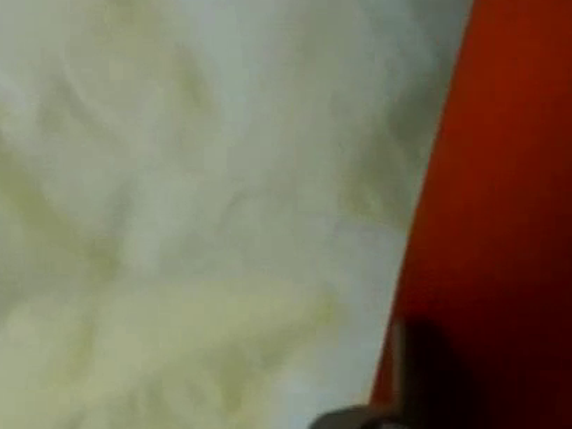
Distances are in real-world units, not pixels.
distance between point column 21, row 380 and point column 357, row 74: 20 cm
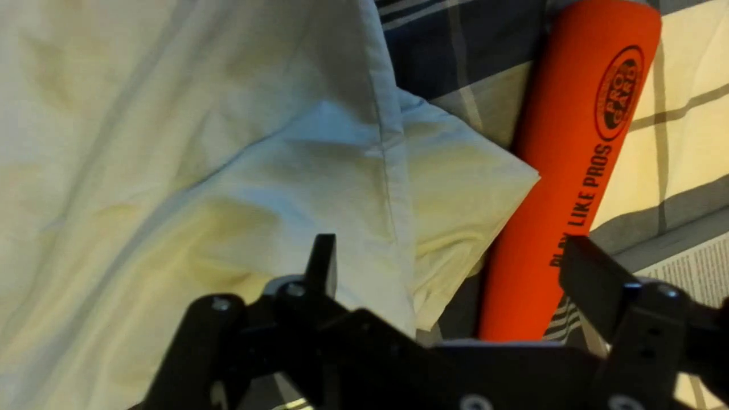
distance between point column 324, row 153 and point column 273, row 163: 4 cm
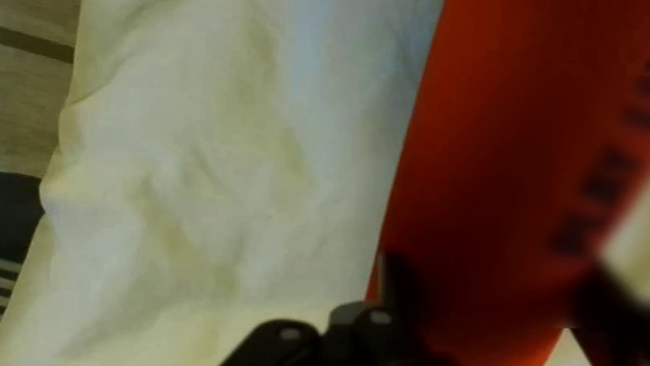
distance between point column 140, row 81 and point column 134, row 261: 10 cm
